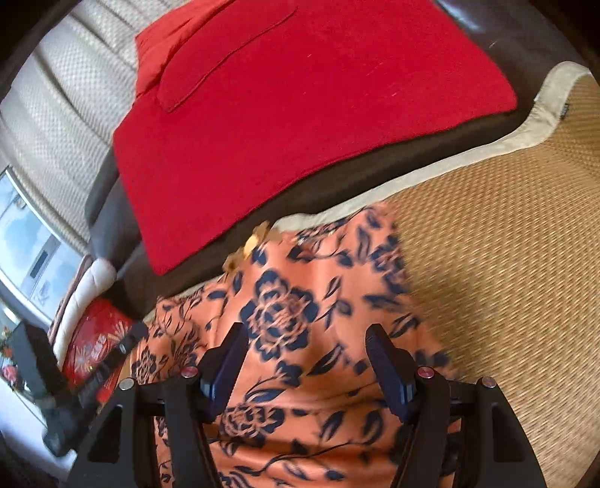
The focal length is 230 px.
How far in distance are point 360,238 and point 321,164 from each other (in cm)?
14.5

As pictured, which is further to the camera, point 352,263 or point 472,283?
point 352,263

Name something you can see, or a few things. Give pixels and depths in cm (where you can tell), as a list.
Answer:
- red printed packet [94,345]
- red cushion [300,112]: 26.4 cm
- dark brown sofa seat [375,180]: 28.1 cm
- pale textured backrest [56,112]
- white padded roll [86,289]
- woven straw mat [506,262]

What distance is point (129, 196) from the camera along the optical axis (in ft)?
1.365

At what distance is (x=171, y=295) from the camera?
0.477 meters

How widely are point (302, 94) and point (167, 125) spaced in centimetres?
28.2

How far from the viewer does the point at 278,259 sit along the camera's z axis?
20.2cm

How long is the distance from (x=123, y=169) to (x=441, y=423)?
25.85 inches

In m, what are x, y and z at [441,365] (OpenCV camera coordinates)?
(0.077, 0.057, 0.103)

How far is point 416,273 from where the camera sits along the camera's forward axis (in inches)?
6.58

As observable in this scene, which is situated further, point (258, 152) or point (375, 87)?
point (258, 152)

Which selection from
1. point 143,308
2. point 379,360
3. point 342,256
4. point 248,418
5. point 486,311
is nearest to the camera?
point 379,360

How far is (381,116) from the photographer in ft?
0.771

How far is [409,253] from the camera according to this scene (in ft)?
0.600

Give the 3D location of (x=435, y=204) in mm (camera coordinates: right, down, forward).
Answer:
(133, -60, 200)

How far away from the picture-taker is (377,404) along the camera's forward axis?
0.116 meters

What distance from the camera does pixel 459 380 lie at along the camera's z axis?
102 mm

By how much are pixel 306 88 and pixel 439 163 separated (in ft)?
0.668
